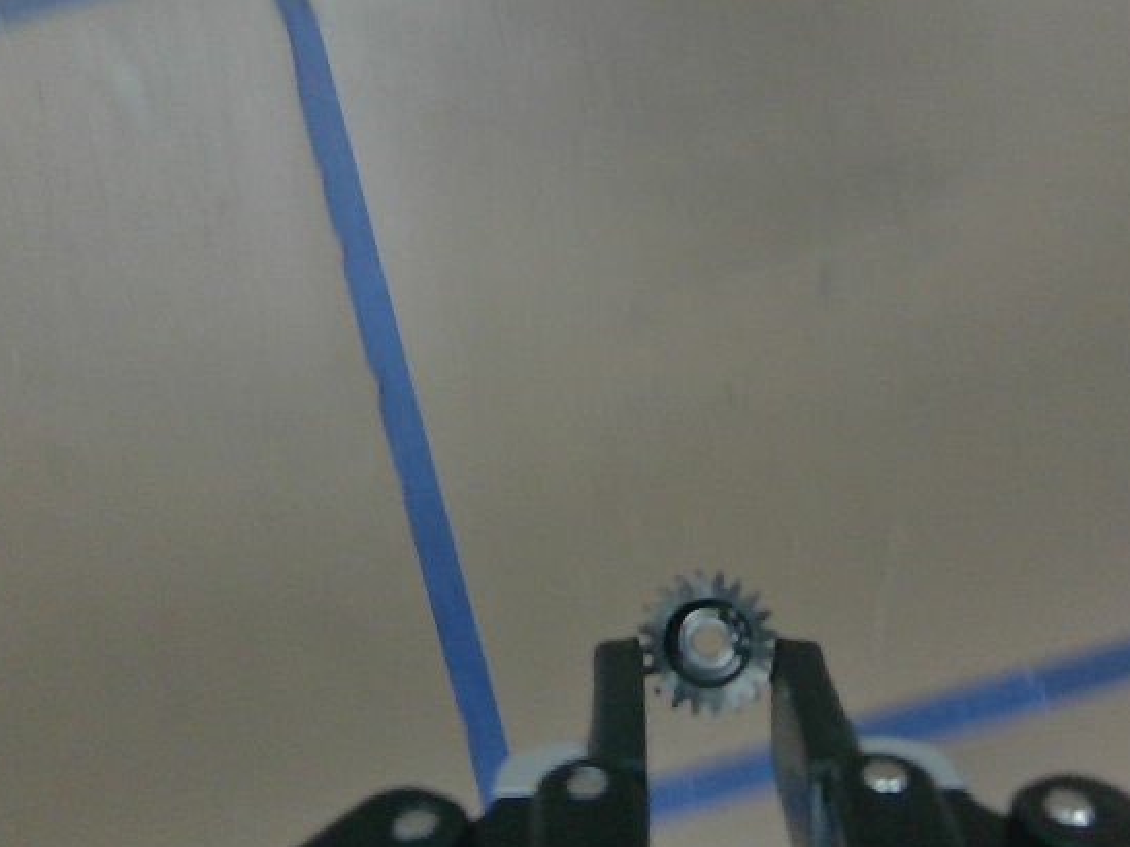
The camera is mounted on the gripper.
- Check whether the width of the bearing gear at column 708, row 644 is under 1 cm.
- No.
